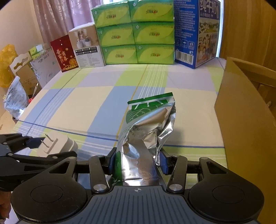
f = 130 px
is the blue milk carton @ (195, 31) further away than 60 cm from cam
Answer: No
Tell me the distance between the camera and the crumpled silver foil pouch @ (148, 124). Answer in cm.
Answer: 13.3 cm
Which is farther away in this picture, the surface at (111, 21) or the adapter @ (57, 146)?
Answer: The surface at (111, 21)
